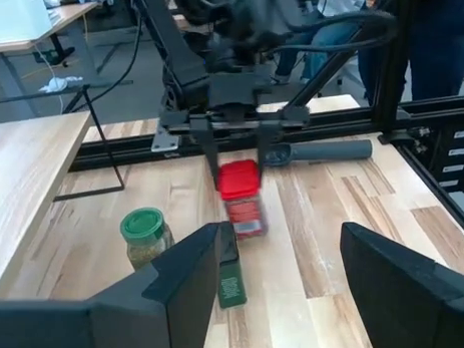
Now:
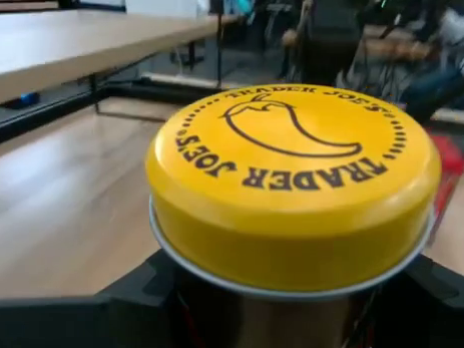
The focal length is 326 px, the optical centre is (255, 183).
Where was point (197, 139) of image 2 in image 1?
out of view
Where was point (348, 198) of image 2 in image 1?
out of view
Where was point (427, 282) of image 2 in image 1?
on the gripper
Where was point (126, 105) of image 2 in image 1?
hidden
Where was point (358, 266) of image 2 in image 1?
on the gripper
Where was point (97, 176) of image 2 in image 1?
[38, 280]
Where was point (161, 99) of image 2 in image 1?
hidden
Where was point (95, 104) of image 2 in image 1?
out of view
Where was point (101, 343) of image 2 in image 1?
on the gripper
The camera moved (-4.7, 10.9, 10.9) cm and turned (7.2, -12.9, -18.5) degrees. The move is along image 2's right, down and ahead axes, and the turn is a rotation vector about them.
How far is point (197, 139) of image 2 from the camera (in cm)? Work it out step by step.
Same point in image 1: out of view, so can't triangulate
Estimated depth ≈ 6.2 cm
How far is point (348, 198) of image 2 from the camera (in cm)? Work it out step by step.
Same point in image 1: out of view, so can't triangulate
Estimated depth ≈ 5.0 cm
